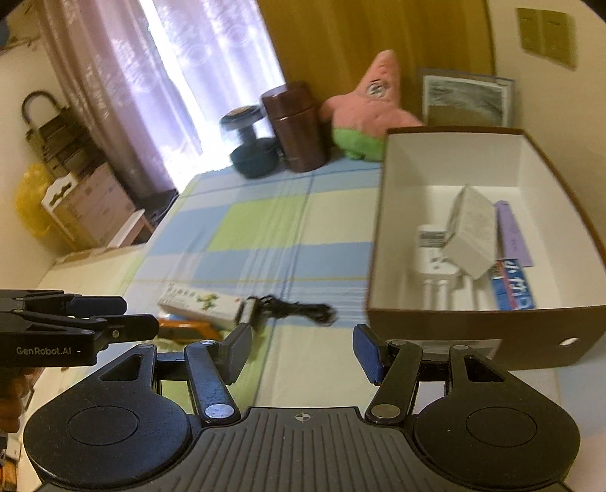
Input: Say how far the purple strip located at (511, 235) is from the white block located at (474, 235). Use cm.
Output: Estimated: 10.8 centimeters.
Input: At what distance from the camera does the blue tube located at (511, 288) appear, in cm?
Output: Estimated at 25.4 centimeters.
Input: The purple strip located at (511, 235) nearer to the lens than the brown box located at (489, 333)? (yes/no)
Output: no
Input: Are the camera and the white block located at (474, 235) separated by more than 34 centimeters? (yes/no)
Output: no
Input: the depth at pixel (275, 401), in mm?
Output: Around 289 millimeters.
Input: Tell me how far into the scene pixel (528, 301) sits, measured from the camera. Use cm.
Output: It's 23.6 centimeters away.
